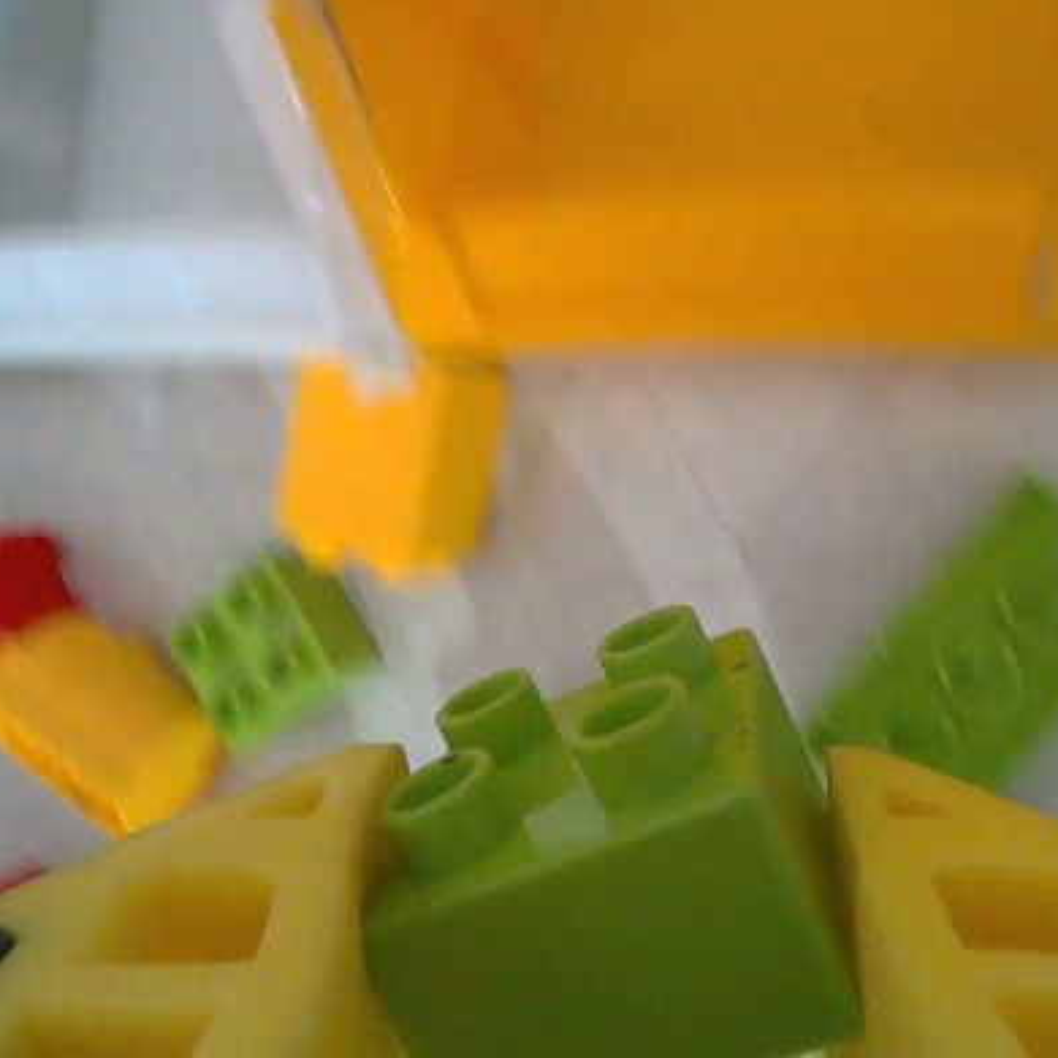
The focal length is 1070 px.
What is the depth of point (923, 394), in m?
0.200
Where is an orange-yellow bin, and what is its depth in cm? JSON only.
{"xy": [744, 259], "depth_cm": 17.2}
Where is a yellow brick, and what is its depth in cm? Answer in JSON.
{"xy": [389, 462], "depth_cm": 20.0}
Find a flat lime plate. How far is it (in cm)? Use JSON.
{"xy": [991, 625], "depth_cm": 18.2}
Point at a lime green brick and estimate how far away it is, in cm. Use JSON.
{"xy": [619, 866], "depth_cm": 6.4}
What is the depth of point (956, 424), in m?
0.198
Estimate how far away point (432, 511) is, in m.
0.203
